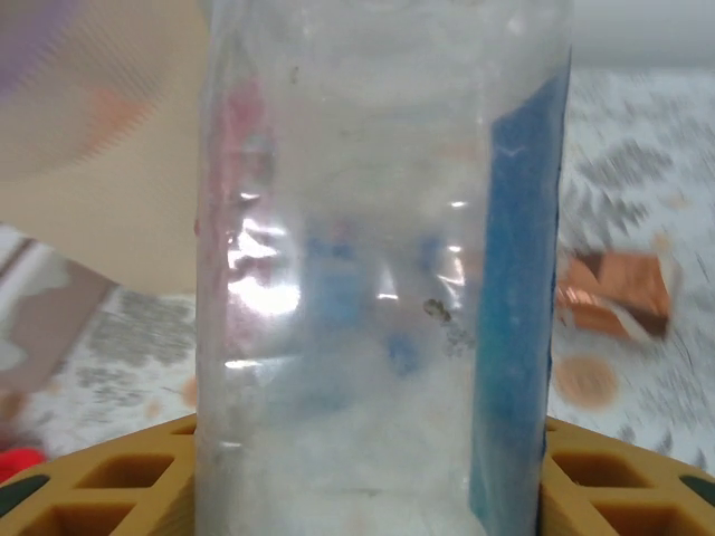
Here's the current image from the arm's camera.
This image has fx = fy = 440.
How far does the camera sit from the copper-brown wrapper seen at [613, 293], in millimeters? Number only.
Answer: 284
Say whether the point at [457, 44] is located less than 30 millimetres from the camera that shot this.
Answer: nope
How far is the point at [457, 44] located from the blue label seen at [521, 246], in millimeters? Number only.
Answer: 32
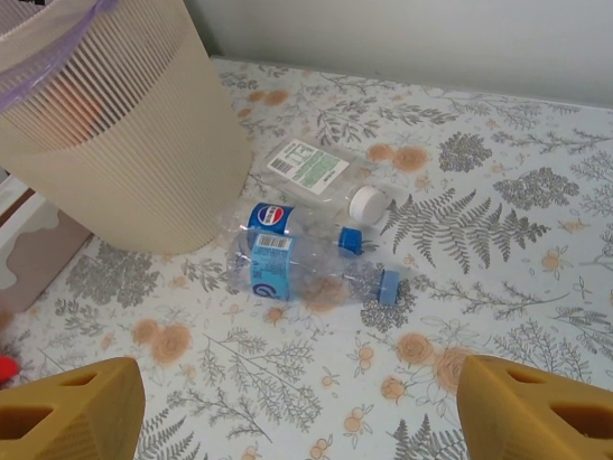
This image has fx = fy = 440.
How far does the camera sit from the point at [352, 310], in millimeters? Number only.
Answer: 430
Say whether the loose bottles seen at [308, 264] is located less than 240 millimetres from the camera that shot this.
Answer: nope
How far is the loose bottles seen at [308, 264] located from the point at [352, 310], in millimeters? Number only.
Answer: 62
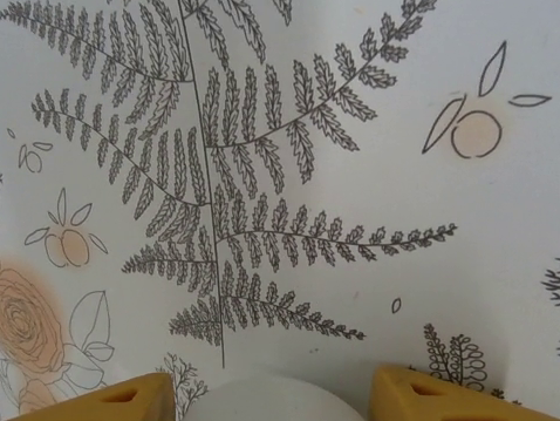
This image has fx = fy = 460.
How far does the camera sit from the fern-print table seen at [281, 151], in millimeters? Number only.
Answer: 87
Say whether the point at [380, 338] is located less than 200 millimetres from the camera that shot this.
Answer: yep
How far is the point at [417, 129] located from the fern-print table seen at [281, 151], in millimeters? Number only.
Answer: 25
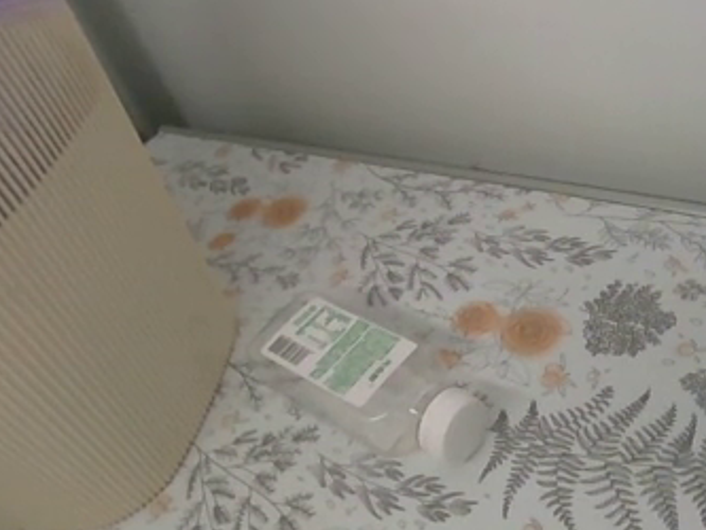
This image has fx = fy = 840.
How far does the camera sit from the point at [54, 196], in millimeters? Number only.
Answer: 445
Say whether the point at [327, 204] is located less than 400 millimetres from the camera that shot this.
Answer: nope
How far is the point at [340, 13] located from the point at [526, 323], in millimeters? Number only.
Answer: 316
